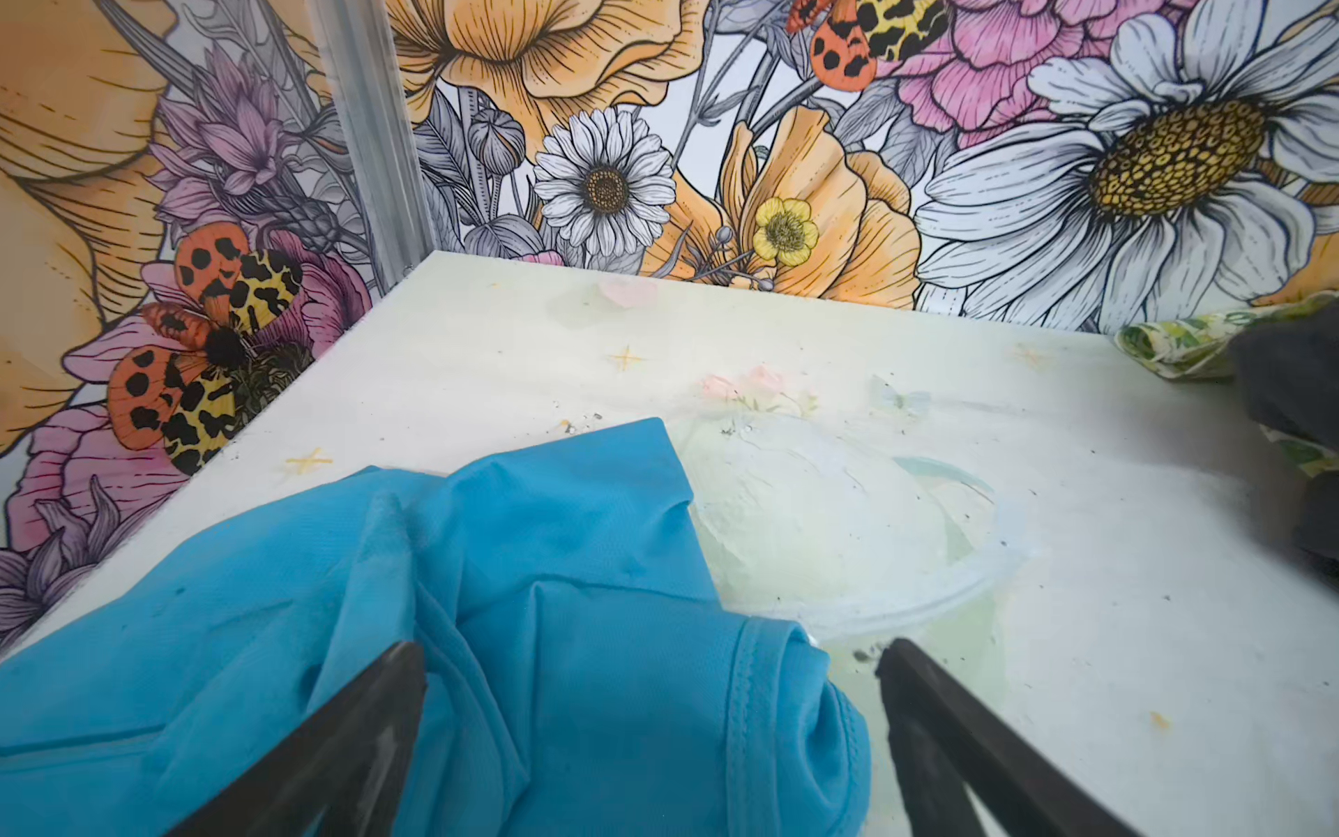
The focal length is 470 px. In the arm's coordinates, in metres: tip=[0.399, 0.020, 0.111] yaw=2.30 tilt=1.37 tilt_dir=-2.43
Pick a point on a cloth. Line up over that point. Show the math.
Cloth: pixel (625, 710)
Spot straight below the gripper: (633, 789)
Offset right in the picture: about -0.002 m
Offset up in the picture: about 0.017 m
Picture right, in the arm's axes = (cos(yaw), sin(yaw)) = (cos(2.30), sin(2.30)) = (-0.666, 0.746)
Picture up, in the arm's axes = (-sin(yaw), cos(yaw)) = (-0.746, -0.666)
Move = offset right * picture right + offset up * picture up = -0.002 * (-0.666, 0.746) + 0.017 * (-0.746, -0.666) = (-0.011, -0.013) m
Target = tip + move = (0.399, 0.020) + (-0.011, -0.013) = (0.388, 0.007) m
Distance to move = sqrt((-0.011)^2 + (-0.013)^2) = 0.017 m
Lined up before the move (within 0.02 m)? 0.017 < 0.02, so yes
